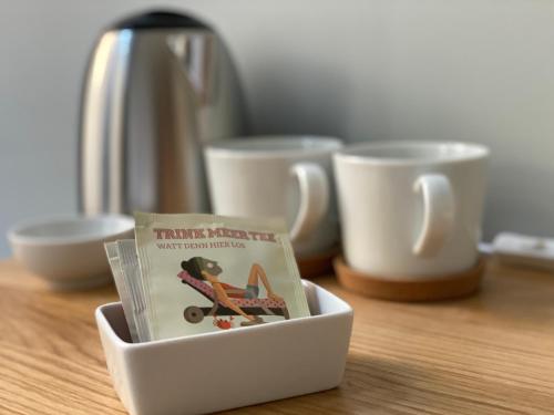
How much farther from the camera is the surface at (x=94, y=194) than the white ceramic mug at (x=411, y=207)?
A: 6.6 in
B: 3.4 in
A
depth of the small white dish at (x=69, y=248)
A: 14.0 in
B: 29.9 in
B
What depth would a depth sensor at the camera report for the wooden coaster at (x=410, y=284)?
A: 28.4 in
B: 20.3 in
A
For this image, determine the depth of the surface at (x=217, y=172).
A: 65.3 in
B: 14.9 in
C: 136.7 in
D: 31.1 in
D
